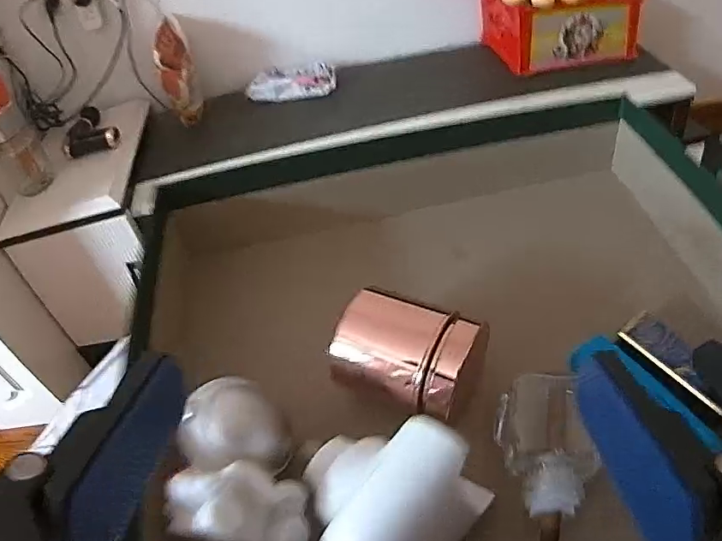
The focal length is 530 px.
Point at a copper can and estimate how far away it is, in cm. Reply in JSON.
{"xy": [399, 347], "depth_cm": 19.3}
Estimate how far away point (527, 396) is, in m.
0.189
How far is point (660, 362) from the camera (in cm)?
19.9
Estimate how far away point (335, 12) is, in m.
1.118
